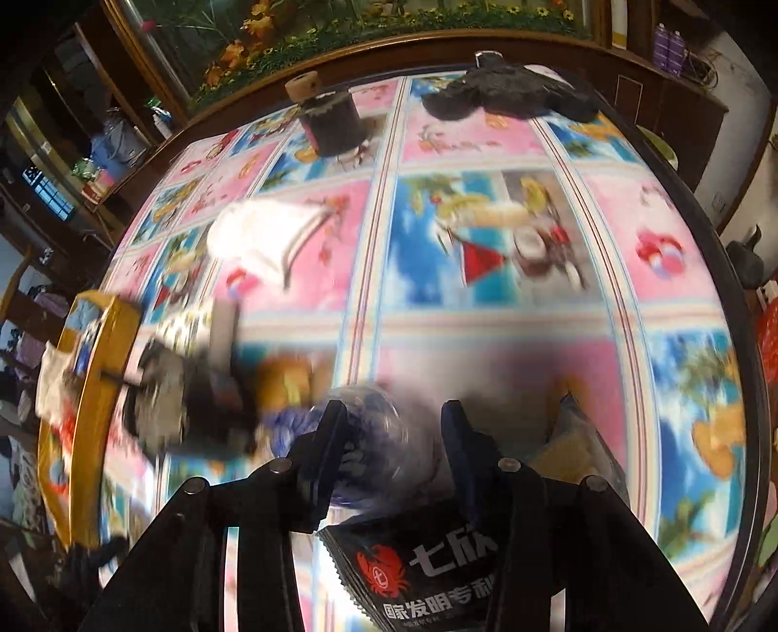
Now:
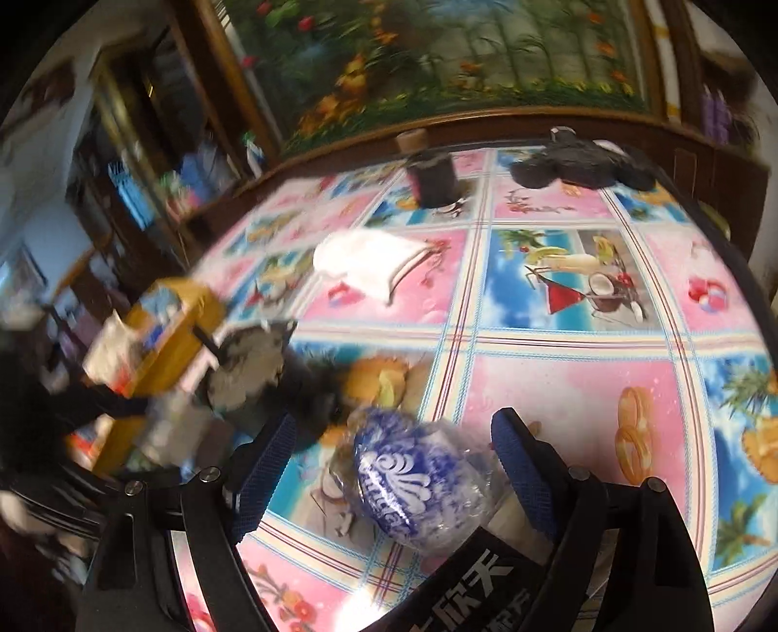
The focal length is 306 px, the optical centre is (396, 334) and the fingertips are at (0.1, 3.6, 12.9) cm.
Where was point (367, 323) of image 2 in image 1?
[265, 315]
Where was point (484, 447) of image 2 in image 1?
[397, 456]
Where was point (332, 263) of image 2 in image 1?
[225, 247]
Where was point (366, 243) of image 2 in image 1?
[256, 218]
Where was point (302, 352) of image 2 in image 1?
[208, 359]
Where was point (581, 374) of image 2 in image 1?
[504, 362]
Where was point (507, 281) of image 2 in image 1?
[415, 244]
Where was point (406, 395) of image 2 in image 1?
[312, 401]
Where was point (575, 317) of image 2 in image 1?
[497, 288]
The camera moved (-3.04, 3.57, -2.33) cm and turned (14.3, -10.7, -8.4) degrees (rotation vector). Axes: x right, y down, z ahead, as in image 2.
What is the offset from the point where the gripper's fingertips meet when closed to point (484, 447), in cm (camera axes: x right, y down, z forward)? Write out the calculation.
In image 1: (397, 456)
Lens distortion: small
Corrected for the turn = (397, 456) rotated by (-14.3, 10.7, 8.4) degrees = (432, 562)
Disparity in y = 562 - 447 = 115 px
Pixels from centre = 562 - 334 = 228 px
Depth = (focal length * move down - pixels from centre * move ahead) / disparity = (306 * 3.57 - 228 * (-2.33)) / 115 = (1092.42 - (-531.24)) / 115 = 1623.66 / 115 = 14.1 cm
Right of the camera ~ 4.4 cm
Down from the camera ~ 5.7 cm
Offset = (right, down, depth) - fingertips = (4.4, 5.7, 14.1) - (0.1, 3.6, 12.9) = (4.3, 2.1, 1.2) cm
If I closed now, would that point be between the fingertips? no
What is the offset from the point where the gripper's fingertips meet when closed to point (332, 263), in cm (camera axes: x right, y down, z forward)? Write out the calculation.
In image 1: (225, 247)
Lens distortion: too large to triangulate
Estimated depth ~ 28.5 cm
Right of the camera ~ -6.1 cm
Down from the camera ~ -6.9 cm
Offset = (right, down, depth) - fingertips = (-6.1, -6.9, 28.5) - (0.1, 3.6, 12.9) = (-6.2, -10.5, 15.6) cm
If I closed now, would that point be between the fingertips? no
